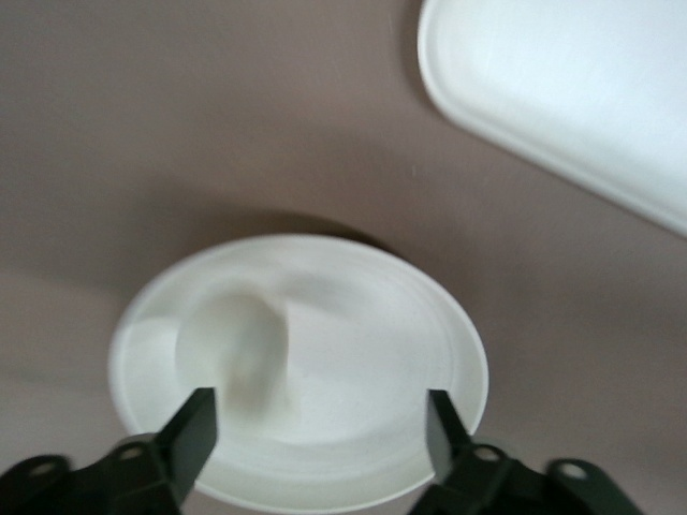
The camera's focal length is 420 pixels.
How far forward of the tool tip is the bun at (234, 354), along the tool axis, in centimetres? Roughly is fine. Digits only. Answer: 7
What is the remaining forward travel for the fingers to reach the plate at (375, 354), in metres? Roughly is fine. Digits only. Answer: 0.07
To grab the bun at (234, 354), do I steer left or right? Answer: left
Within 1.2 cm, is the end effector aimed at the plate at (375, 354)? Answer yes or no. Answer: no
